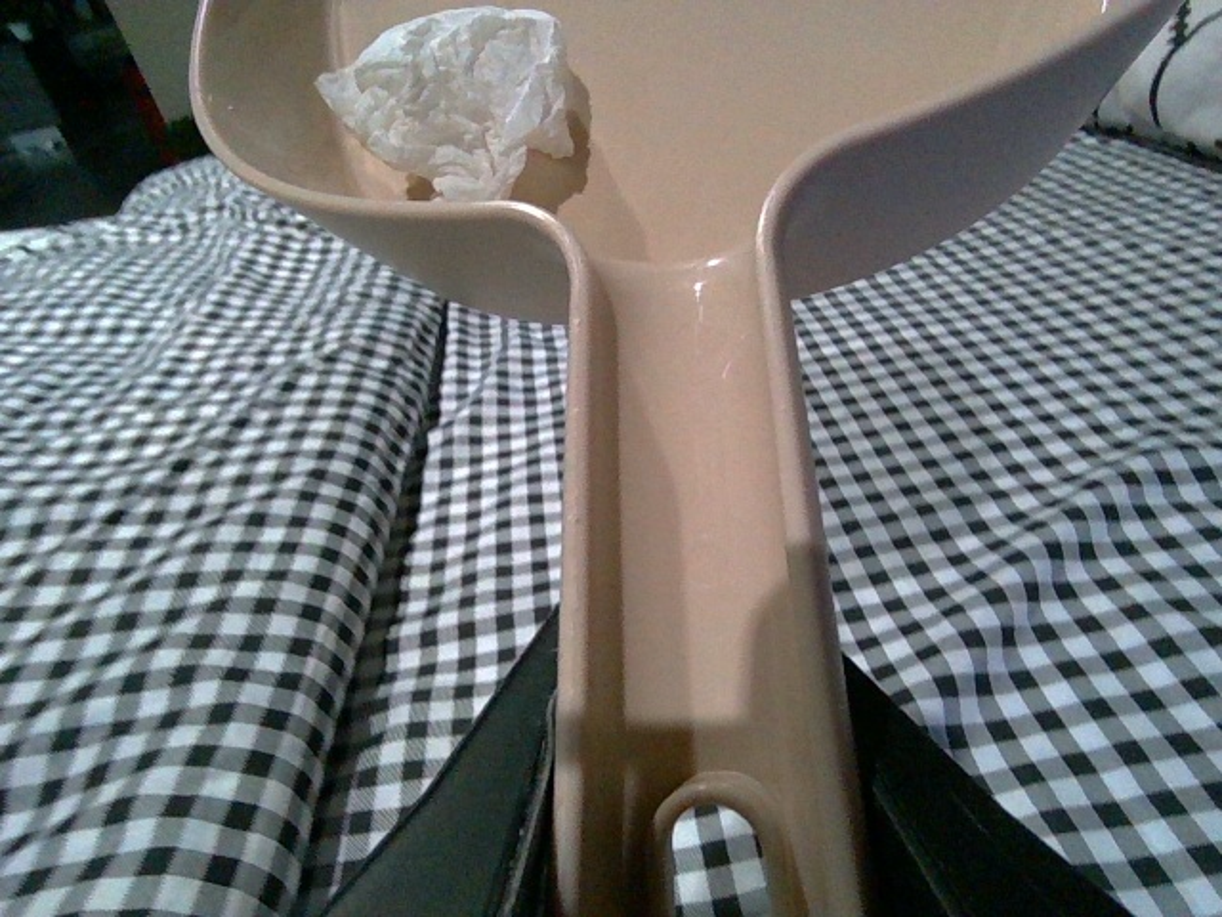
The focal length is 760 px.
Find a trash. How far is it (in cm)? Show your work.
Position in the image: (457, 98)
Endpoints: (378, 157), (561, 40)
Size in the image = sqrt((561 - 378)**2 + (157 - 40)**2) = 217 px
Real size ~ 5.3 cm
Depth = focal length * real size / size in the image = 760 * 5.3 / 217 = 18.6 cm
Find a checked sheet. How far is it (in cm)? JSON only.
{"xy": [212, 554], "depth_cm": 37.9}
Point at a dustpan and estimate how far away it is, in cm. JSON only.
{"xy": [688, 478], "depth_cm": 10.1}
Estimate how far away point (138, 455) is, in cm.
46.3
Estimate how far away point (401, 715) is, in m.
0.370
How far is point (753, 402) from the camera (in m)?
0.098
